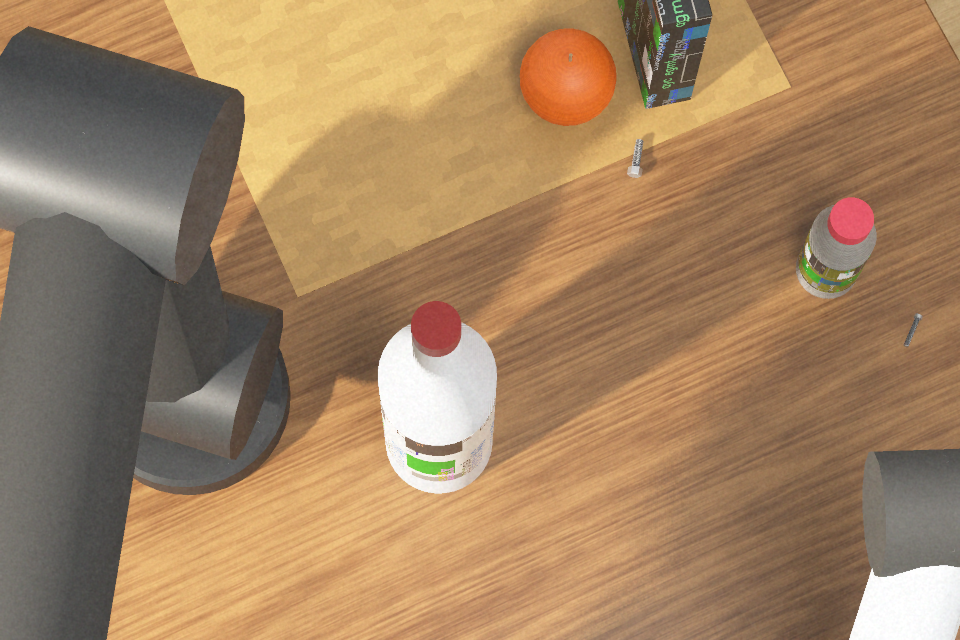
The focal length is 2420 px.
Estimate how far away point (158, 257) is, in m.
1.237
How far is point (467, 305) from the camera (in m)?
1.747
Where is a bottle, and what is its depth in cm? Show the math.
Position in the image: (438, 400)
Edges: (380, 397), (495, 397)
Apparent span = 495 - 380 = 115 px
Real span ≈ 7.3 cm
Distance from the camera = focal length × real span / apparent span = 2420 × 7.3 / 115 = 153.6 cm
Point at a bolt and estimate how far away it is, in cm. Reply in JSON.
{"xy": [635, 166], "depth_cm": 176.7}
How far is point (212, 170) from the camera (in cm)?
125.8
